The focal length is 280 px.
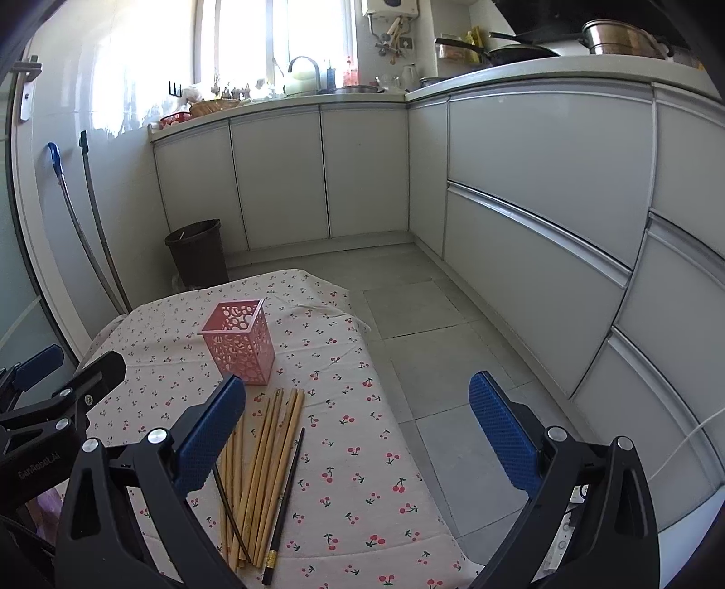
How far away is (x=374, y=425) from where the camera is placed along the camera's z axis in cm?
31.1

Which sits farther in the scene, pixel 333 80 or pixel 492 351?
pixel 333 80

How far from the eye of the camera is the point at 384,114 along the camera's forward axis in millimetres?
1063

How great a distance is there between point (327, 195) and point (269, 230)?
322 mm

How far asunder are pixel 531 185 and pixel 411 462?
614mm

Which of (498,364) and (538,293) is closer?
(538,293)

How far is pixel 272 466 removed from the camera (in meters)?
0.26

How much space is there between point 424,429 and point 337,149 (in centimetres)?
113.4

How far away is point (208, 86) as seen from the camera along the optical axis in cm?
120.2

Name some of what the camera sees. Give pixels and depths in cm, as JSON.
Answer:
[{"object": "holder", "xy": [240, 347], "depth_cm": 33.2}]

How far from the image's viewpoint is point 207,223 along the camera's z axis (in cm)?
111.9

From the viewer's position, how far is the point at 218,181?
108.0 cm

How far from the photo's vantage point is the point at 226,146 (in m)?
1.00

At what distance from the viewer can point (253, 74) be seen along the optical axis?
4.106 feet

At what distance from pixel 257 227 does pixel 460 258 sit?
3.003ft

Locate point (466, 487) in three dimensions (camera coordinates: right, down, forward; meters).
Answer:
(0.218, 0.376, 0.434)

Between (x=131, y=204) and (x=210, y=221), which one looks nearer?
(x=131, y=204)

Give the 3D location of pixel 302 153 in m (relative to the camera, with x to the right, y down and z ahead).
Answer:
(-0.244, -0.645, 1.101)
